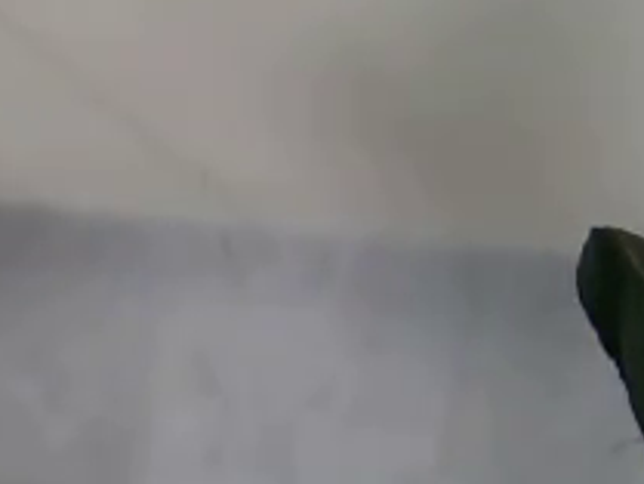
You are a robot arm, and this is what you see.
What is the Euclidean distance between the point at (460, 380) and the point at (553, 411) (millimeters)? 66 millimeters
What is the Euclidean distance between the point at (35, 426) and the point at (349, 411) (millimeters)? 299 millimeters
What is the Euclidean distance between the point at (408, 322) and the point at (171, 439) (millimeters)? 217 millimeters
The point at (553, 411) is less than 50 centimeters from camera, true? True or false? False
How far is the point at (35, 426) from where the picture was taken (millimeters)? 878 millimeters
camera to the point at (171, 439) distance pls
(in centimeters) 82.1 centimeters
